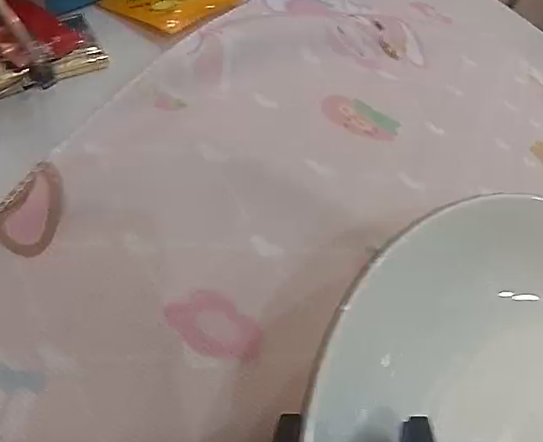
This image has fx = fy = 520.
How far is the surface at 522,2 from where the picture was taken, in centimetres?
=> Somewhere near 117.9 centimetres.
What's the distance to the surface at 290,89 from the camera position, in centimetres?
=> 20.2 centimetres from the camera.
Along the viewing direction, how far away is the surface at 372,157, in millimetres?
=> I'd estimate 191 millimetres.
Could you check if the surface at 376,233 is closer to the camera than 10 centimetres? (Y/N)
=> N
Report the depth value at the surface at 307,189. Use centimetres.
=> Around 17.1 centimetres.
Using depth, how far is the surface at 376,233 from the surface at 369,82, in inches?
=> approx 3.4 inches
